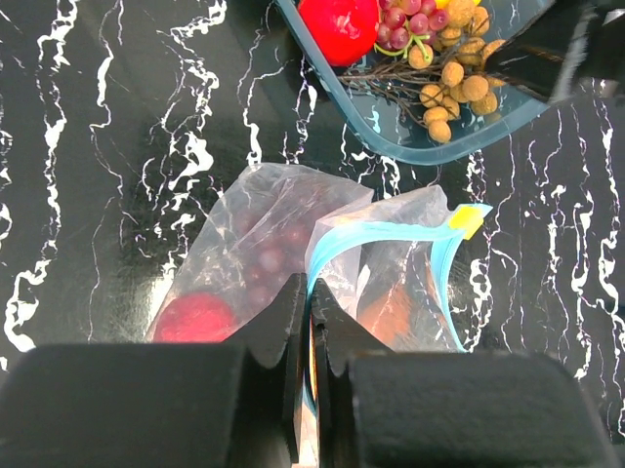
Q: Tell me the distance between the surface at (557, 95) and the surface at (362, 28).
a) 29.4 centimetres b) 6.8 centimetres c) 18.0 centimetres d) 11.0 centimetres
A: c
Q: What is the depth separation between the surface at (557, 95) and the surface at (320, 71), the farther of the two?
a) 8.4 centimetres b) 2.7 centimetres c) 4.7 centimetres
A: a
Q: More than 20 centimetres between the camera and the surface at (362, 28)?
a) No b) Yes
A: b
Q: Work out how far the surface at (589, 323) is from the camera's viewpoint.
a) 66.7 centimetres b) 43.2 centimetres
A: b
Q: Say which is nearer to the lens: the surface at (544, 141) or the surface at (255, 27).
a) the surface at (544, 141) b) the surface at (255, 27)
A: b
